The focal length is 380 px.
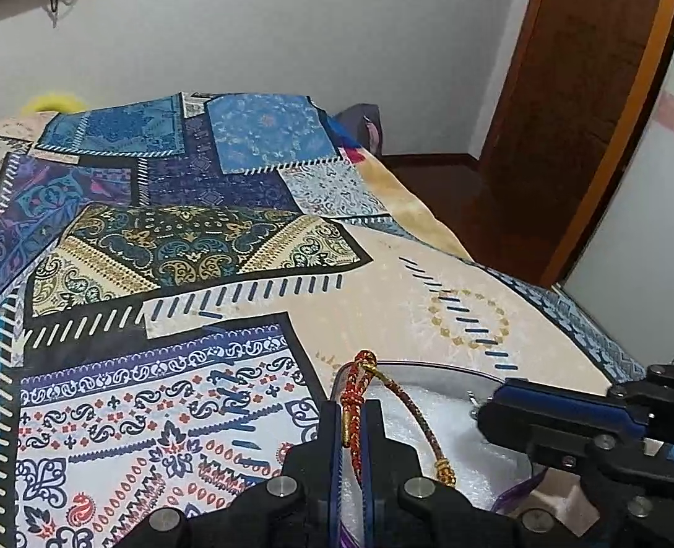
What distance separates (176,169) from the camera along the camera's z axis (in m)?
0.526

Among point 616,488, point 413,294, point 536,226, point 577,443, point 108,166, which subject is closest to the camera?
point 616,488

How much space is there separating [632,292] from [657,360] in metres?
0.232

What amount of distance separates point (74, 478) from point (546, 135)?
2041mm

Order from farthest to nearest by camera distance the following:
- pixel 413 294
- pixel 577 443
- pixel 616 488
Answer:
pixel 413 294, pixel 577 443, pixel 616 488

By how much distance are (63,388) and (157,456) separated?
0.230ft

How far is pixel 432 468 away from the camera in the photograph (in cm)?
13.3

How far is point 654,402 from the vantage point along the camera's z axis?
96 millimetres

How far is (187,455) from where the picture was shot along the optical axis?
153 mm

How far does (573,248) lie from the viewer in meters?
1.041

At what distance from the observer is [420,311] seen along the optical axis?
23.3 cm

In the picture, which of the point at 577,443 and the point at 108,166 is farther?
the point at 108,166

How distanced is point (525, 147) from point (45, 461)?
210.6 centimetres

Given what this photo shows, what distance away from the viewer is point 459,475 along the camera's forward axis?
0.433 feet

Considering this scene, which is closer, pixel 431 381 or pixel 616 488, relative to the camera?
pixel 616 488

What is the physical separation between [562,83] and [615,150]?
0.879 m

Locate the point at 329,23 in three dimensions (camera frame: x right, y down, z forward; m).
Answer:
(-0.039, -0.967, 1.237)

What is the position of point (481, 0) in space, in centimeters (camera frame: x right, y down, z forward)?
(67.5, -136.9, 141.2)

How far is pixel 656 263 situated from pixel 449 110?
52.99 inches

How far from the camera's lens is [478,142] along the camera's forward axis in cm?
203.0

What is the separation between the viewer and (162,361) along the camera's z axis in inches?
7.39

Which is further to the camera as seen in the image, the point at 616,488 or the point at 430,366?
the point at 430,366

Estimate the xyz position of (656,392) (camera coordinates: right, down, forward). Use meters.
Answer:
(0.118, 0.040, 0.099)
